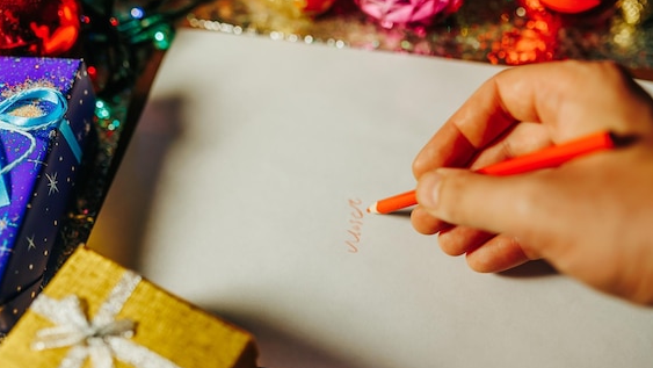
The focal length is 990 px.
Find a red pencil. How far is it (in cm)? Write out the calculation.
Position in the image: (516, 166)
Endpoints: (368, 210), (611, 138)
Size in pixels = √((611 − 368)² + (210 − 138)²) = 253 px
Real size ≈ 13.0 cm
Depth = focal length × real size / size in pixels = 990 × 13.0 / 253 = 50.9 cm
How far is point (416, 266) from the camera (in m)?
0.599
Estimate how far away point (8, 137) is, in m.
0.577
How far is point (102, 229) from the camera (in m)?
0.615
